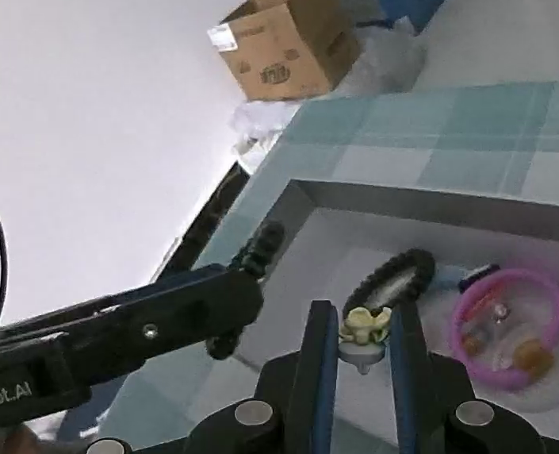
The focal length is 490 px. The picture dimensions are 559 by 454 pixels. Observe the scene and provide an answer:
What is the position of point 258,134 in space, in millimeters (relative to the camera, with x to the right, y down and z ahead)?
(-53, -216, 1144)

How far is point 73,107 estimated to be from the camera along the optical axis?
97.2cm

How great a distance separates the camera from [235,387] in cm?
28.0

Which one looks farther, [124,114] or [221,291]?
[124,114]

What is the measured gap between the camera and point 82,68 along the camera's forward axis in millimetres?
965

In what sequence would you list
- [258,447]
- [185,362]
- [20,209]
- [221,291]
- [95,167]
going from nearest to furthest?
[258,447] → [221,291] → [185,362] → [20,209] → [95,167]

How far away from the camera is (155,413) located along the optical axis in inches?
12.07

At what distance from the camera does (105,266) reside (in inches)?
42.45

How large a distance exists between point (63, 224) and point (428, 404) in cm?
105.1

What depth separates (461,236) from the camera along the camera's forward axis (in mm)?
207

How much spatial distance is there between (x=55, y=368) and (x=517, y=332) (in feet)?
0.55

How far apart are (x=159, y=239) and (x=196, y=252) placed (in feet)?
0.31

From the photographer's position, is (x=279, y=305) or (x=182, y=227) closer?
(x=279, y=305)

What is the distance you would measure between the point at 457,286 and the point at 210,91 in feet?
3.40

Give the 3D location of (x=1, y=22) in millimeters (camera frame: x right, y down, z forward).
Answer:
(-595, -396, 830)

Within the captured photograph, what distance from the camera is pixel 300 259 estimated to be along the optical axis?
0.27m

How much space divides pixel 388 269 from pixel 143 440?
0.20 meters

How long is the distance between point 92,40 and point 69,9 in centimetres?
8.9

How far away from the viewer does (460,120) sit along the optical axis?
0.986 feet

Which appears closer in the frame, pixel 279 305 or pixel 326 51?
pixel 279 305

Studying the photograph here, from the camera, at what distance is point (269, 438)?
0.08 meters

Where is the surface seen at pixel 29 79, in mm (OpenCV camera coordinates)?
(-536, -290, 900)

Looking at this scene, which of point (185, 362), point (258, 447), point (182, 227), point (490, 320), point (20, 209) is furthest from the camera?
point (182, 227)
